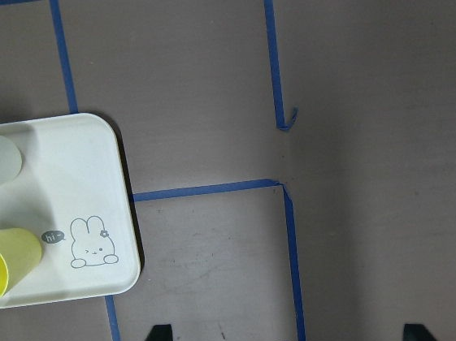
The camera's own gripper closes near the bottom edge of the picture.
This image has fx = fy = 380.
**Question:** how much do we shift the wrist sideways to center the fingers on the yellow cup at column 15, row 260
In m, please. Leave out the unit. Use signs: + is left.
**Answer:** +0.280

**Question:** Going 0.5 m along the direction the fingers point: short of the yellow cup at column 15, row 260 still? Reply YES or NO.
**Answer:** NO.

